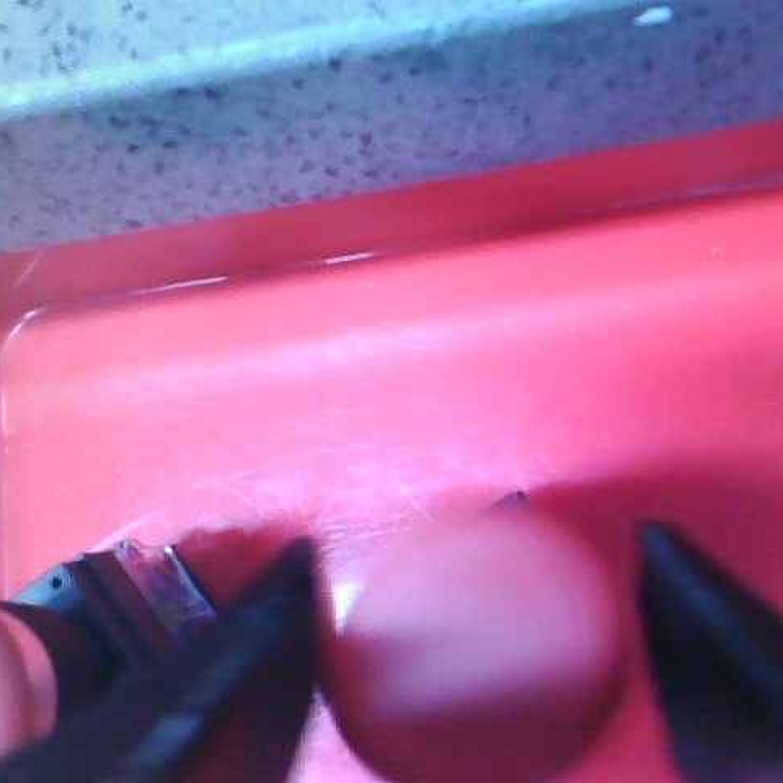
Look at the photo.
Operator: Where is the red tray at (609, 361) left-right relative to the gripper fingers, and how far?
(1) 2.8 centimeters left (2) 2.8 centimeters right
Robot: (2) 2.8 centimeters right
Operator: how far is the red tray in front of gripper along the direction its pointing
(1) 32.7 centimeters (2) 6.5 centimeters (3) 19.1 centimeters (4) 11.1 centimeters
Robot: (2) 6.5 centimeters
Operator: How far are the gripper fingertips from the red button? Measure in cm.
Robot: 2.5 centimeters.
